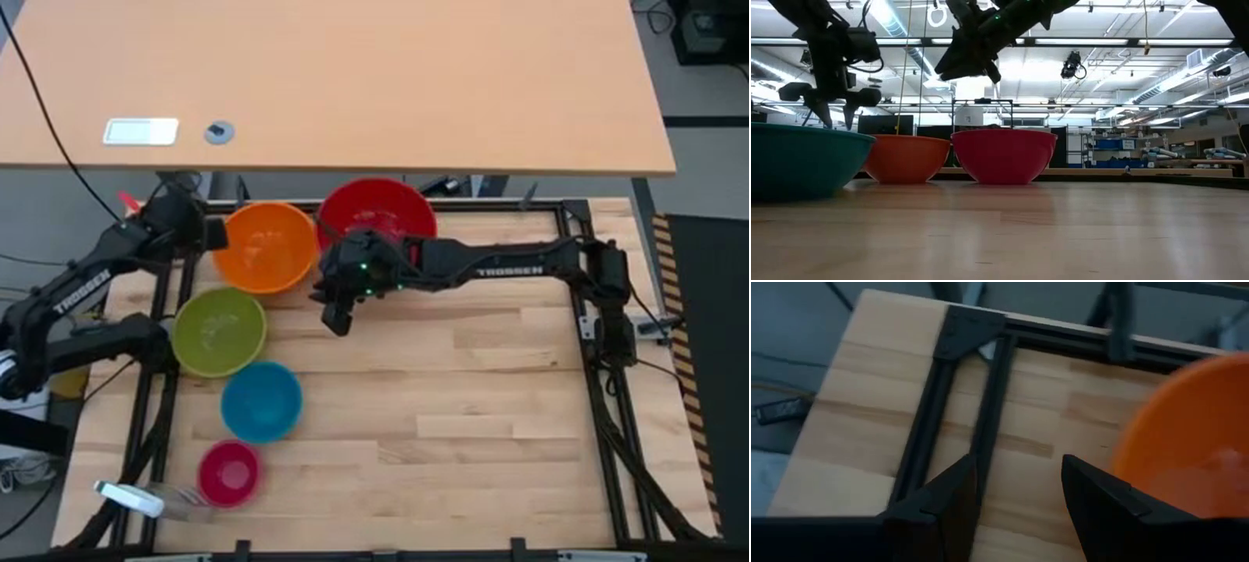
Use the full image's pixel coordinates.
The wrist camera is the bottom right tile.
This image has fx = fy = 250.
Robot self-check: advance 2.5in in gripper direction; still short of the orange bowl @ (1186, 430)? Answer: yes
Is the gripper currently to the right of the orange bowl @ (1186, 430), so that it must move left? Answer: no
